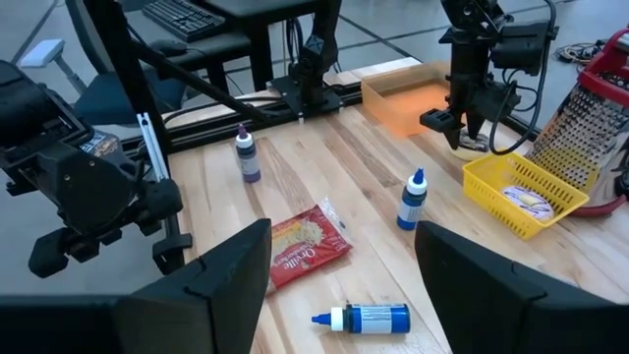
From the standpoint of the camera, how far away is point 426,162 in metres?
0.65

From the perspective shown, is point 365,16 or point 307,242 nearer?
point 307,242

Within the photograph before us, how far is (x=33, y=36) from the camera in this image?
11.006ft

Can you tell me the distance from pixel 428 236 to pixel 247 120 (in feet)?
2.32

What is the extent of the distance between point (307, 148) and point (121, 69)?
0.37 meters

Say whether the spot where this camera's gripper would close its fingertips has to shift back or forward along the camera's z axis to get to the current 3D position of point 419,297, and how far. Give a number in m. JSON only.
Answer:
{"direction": "forward", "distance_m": 0.330}

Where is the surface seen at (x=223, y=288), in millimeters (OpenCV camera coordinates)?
(-19, 22, 65)

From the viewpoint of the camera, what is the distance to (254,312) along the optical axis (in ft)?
0.28

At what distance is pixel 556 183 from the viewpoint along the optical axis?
0.52 m

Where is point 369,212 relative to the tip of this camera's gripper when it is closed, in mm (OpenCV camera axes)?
(83, 40, 445)

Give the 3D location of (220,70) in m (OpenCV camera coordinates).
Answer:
(-0.320, -0.370, 1.078)

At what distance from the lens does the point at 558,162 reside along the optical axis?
1.754ft

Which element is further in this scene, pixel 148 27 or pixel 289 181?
pixel 148 27

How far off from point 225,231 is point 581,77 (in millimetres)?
607

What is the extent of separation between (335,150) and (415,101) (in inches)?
11.22

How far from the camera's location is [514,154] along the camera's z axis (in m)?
0.57

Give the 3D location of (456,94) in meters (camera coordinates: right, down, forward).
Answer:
(0.249, -0.149, 0.559)

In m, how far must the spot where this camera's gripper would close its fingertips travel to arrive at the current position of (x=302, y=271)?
0.37

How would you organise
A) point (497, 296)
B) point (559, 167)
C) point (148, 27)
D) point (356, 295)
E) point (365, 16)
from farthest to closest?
point (365, 16), point (148, 27), point (559, 167), point (356, 295), point (497, 296)

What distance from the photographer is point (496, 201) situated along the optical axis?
522 millimetres

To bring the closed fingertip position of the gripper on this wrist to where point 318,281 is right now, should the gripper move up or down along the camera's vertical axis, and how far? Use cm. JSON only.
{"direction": "down", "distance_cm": 13.0}

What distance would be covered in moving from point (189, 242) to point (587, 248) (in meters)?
0.62

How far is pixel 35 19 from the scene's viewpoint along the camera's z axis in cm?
370.2

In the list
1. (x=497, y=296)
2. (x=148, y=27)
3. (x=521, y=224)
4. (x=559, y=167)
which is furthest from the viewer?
(x=148, y=27)

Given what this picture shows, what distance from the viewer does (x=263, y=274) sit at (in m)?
0.09

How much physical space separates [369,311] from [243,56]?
0.94 meters

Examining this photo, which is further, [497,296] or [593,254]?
[593,254]
